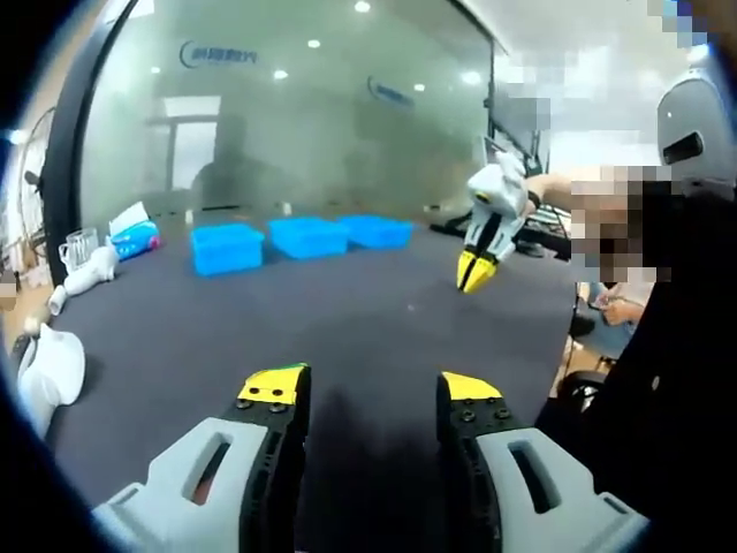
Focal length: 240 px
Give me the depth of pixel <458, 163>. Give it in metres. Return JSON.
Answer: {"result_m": 1.138}
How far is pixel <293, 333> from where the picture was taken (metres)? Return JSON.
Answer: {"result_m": 0.222}
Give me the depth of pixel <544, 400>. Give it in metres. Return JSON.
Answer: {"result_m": 0.142}
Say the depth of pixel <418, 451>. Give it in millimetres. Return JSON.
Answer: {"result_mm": 113}
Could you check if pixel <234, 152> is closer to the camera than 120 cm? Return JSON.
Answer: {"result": true}
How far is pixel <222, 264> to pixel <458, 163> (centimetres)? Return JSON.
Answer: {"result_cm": 118.4}
